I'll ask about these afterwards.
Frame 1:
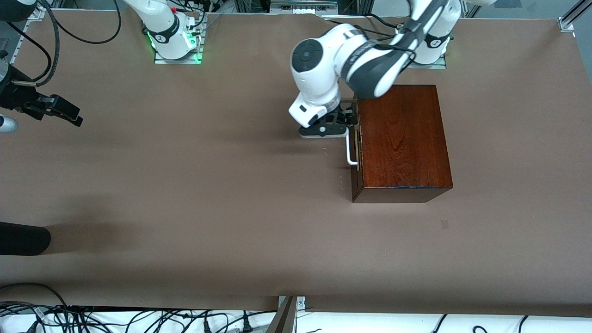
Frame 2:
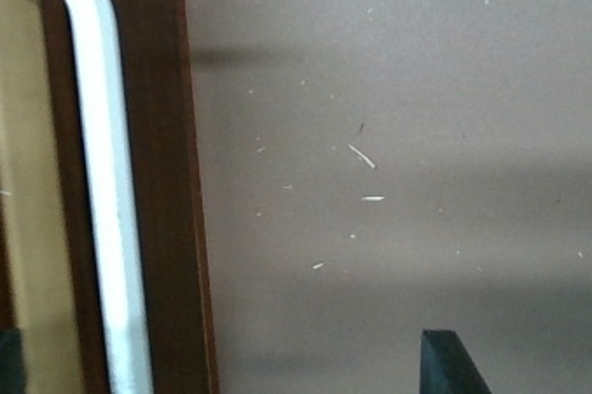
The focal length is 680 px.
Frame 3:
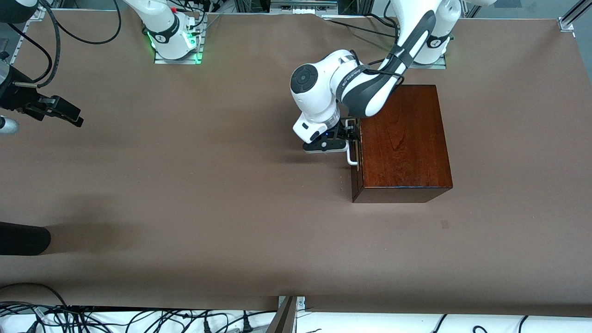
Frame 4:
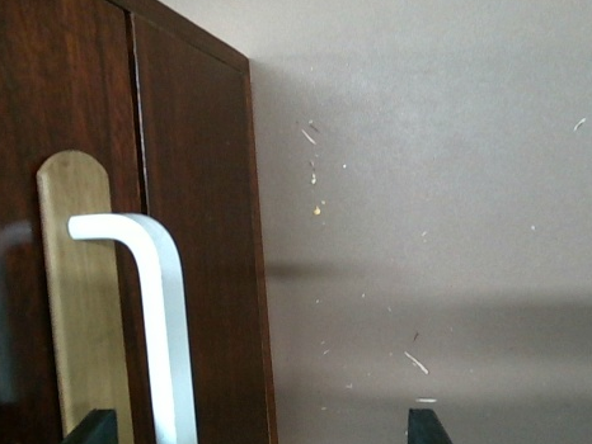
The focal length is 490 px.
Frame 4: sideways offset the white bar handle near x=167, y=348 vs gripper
left by 2.6 centimeters
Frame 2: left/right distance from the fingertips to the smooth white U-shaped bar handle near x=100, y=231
left by 3.8 centimeters
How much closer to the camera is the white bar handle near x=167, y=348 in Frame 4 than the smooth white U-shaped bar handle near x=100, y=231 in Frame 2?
5.8 centimeters
